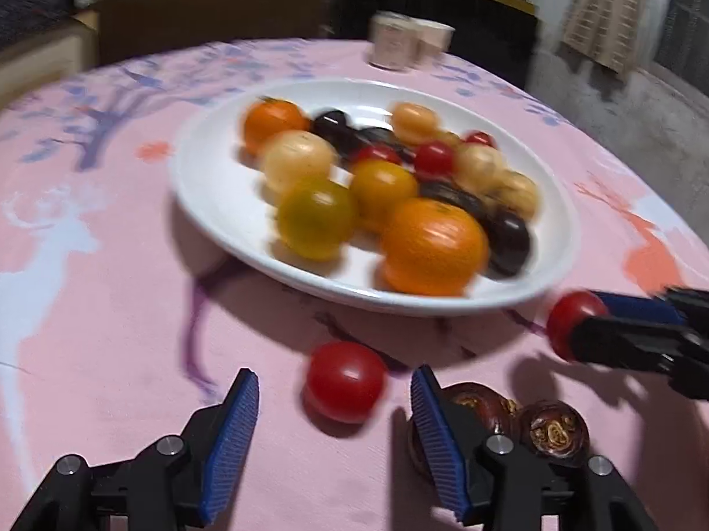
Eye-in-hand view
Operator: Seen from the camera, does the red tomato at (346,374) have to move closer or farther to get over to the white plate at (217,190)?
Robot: Farther.
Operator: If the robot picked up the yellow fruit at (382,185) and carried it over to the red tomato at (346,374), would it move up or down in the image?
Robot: Down.
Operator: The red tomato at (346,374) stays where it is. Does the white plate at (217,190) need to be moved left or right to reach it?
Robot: Right.
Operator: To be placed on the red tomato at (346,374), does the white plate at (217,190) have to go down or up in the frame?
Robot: Down.
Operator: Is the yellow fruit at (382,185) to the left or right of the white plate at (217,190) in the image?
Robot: Right.
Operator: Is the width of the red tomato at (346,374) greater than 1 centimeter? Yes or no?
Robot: Yes.
